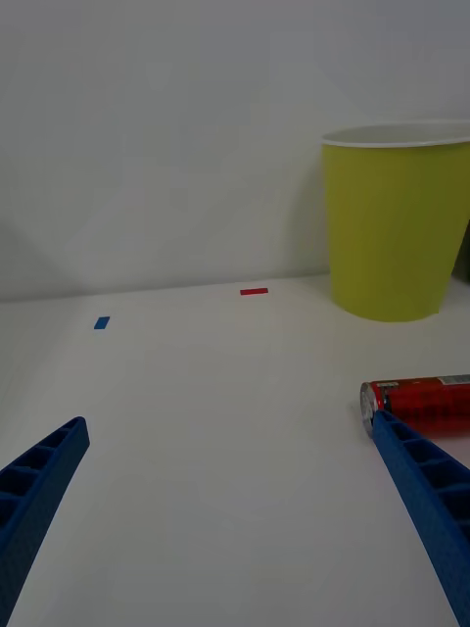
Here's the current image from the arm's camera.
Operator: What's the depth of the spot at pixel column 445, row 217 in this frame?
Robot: 43.7 cm
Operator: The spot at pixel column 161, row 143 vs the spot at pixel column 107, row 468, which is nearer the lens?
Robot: the spot at pixel column 107, row 468
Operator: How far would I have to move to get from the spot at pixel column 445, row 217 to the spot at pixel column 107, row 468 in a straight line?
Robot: 44.7 cm
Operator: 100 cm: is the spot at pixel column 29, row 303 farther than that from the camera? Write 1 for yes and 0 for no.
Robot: 0
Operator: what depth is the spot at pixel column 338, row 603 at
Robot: 24.1 cm
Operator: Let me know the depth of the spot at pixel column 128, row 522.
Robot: 30.4 cm
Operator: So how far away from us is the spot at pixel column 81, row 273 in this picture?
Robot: 66.5 cm
